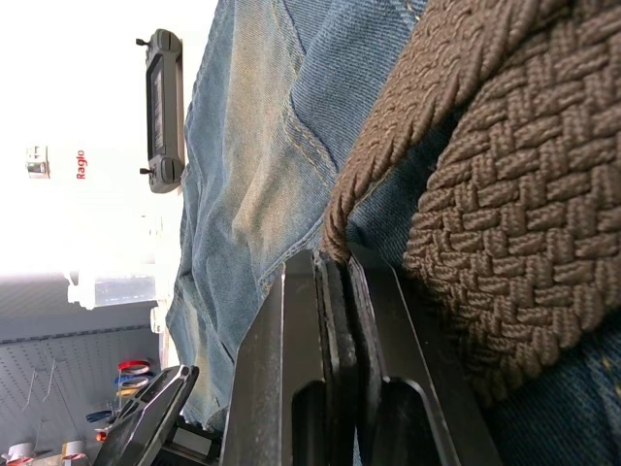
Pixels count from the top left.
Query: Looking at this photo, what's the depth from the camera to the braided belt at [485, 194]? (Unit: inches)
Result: 2.5
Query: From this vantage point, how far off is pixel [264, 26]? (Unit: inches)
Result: 7.4
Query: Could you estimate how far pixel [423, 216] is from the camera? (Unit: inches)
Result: 2.9
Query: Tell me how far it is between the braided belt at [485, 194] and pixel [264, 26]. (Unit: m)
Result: 0.163
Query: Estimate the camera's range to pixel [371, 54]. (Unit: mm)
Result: 107
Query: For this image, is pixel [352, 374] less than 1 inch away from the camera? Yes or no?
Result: no
